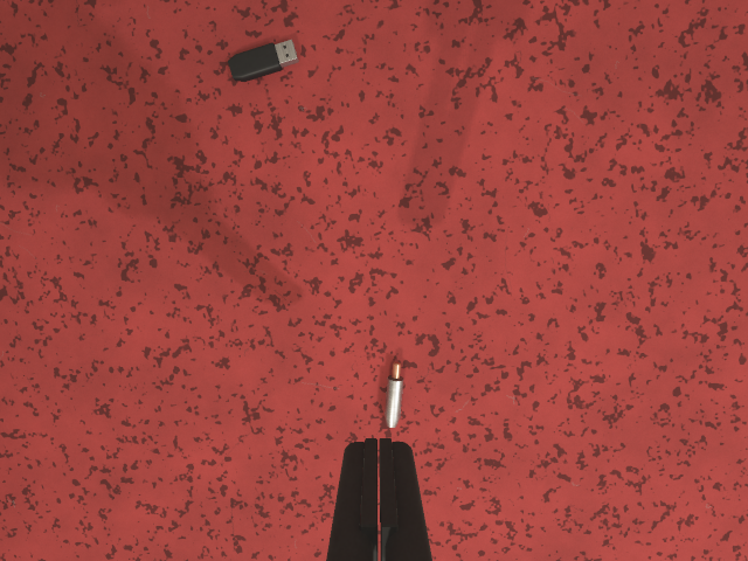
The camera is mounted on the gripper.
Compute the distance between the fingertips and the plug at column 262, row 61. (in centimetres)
23.5
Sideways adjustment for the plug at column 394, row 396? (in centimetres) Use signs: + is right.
1.1
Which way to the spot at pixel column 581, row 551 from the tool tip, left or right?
right
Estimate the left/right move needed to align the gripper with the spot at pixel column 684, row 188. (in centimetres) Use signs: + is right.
20.2
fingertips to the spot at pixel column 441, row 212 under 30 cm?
yes
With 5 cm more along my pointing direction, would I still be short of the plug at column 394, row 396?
yes
